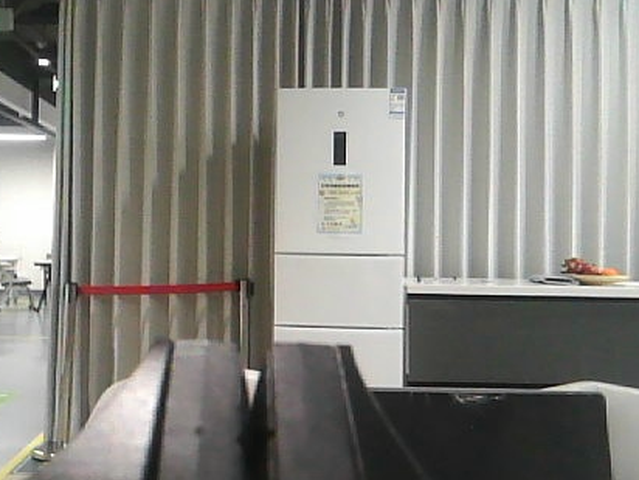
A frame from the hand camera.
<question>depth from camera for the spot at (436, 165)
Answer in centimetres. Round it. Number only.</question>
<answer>430</answer>
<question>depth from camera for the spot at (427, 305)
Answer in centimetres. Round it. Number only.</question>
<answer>365</answer>
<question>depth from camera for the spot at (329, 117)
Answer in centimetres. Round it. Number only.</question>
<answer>351</answer>
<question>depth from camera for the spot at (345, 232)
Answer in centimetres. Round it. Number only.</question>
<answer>352</answer>
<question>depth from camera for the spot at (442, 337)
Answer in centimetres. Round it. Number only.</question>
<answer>365</answer>
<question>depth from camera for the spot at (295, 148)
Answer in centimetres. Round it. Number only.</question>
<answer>351</answer>
